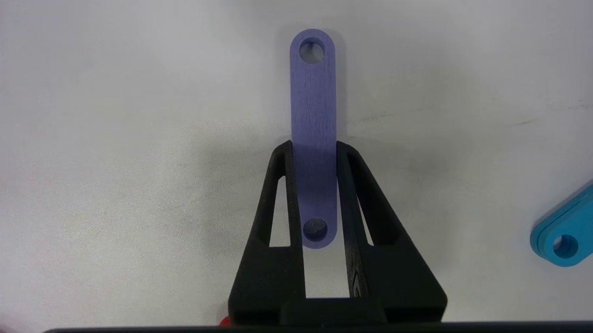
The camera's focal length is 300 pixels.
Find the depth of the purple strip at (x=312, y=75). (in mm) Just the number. 112
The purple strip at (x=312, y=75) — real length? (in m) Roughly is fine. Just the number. 0.09
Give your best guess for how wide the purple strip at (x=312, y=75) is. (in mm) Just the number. 17
